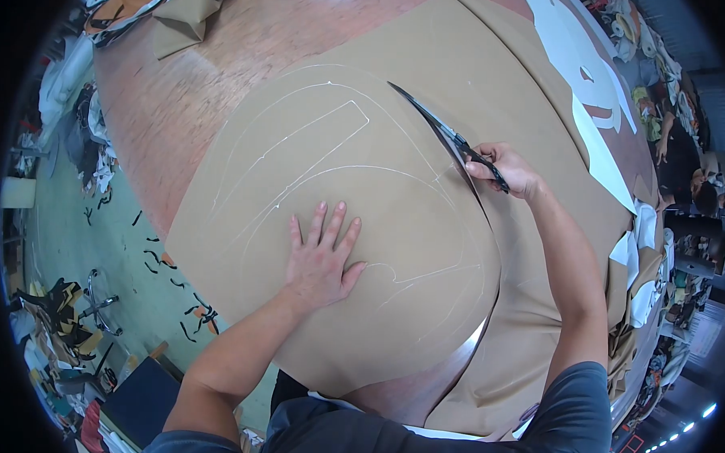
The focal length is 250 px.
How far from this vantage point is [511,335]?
1.606 ft

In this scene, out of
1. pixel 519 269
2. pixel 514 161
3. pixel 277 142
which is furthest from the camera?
pixel 519 269

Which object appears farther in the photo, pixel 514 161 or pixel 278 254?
pixel 278 254

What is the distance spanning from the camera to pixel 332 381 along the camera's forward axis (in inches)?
17.73

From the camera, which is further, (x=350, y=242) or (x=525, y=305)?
(x=525, y=305)

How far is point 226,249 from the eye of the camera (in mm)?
398

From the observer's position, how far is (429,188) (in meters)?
0.441

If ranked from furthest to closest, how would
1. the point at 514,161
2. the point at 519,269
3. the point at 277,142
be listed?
the point at 519,269 > the point at 277,142 > the point at 514,161

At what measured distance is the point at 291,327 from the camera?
34.9 centimetres

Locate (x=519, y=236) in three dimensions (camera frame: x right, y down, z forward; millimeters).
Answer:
(350, 22, 475)

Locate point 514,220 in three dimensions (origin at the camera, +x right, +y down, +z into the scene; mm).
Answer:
(332, -13, 471)

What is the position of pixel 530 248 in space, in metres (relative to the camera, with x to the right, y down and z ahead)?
(0.385, 0.049, 0.474)

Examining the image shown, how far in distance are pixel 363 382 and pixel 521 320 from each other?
40.8 centimetres

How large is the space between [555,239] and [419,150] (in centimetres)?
28.3

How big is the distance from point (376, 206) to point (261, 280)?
0.249 m

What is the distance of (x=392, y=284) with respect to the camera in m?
0.449

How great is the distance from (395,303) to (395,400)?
0.276 meters

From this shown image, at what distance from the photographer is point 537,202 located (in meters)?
0.320

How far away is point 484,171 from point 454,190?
0.096 metres

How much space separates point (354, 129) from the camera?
413 mm

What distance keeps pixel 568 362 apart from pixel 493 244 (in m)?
0.316

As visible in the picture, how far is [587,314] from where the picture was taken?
0.681ft

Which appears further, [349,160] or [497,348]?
[497,348]
